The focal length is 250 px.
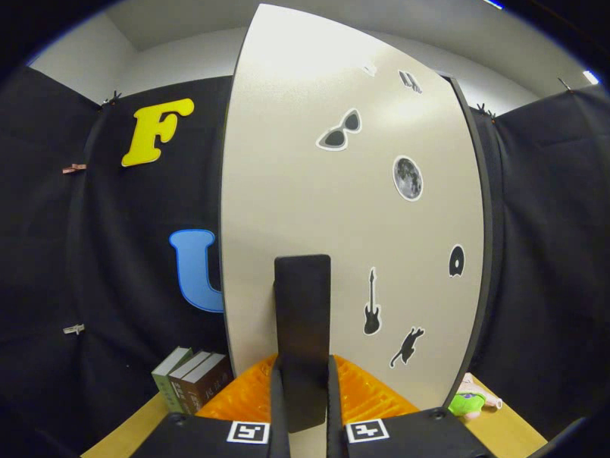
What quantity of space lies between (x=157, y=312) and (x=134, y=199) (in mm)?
461

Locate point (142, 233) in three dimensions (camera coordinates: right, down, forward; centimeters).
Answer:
(-55.6, 0.2, 72.0)

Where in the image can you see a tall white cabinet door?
(347,221)

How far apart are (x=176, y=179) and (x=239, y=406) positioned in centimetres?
81.9

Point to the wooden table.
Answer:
[120, 443]

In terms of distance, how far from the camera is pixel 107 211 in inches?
27.74

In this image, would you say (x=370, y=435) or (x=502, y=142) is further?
(x=502, y=142)

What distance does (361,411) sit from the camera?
0.07 m

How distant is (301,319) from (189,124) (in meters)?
0.89

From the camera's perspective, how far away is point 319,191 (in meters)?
0.17

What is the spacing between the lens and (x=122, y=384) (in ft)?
2.06

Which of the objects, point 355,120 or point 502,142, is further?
point 502,142

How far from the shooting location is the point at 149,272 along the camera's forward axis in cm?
71.2

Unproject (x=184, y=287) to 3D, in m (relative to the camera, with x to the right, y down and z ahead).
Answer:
(-0.392, 0.209, 0.717)

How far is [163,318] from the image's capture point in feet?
2.29

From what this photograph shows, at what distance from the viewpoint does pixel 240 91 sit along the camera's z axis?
143 mm

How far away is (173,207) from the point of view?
73.2cm

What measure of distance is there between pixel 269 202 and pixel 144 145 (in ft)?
2.84
